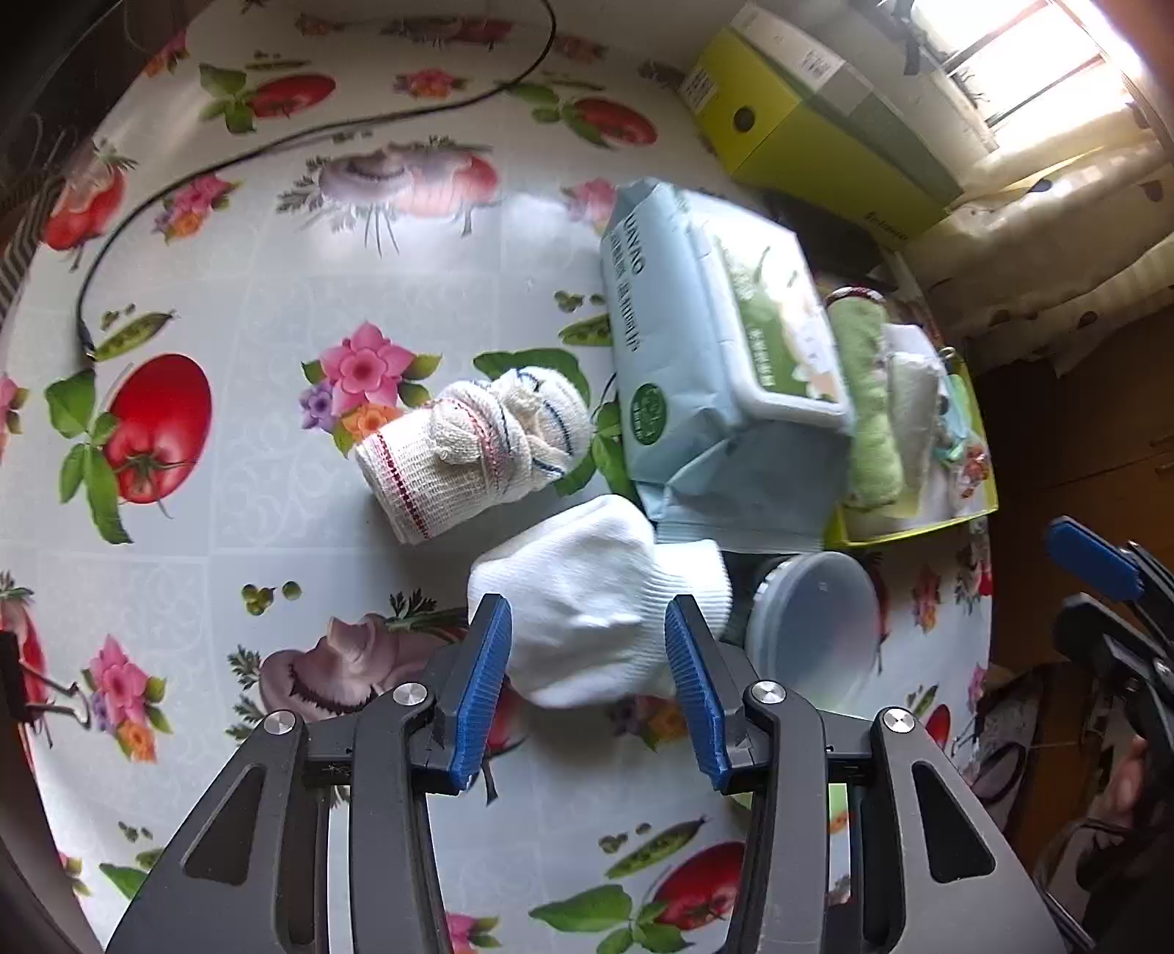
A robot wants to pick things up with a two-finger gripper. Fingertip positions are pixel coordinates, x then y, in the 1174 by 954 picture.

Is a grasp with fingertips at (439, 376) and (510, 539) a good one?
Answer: Yes

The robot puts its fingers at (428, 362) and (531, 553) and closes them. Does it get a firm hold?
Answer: Yes

